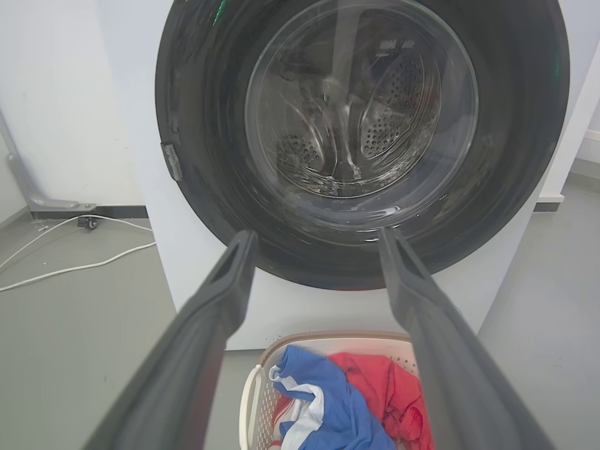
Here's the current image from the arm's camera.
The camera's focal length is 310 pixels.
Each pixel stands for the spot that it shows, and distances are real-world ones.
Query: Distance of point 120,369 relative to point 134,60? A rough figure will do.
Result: 59 centimetres
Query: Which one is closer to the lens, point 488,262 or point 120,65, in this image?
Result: point 120,65
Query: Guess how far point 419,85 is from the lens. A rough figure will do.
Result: 39 centimetres
